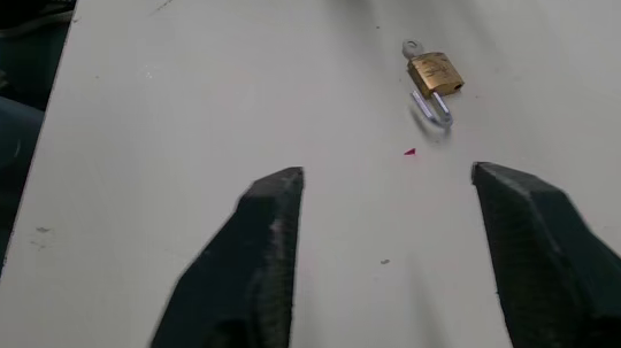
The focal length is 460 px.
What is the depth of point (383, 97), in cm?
23.3
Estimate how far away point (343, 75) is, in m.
0.237
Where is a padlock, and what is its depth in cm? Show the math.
Location: (434, 75)
Opposite edges: (411, 95), (452, 66)
Size in pixels = √((452 − 411)² + (95 − 66)²) = 50 px
Actual size ≈ 2.6 cm
Depth = focal length × actual size / size in pixels = 460 × 2.6 / 50 = 23.9 cm
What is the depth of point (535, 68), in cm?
26.4
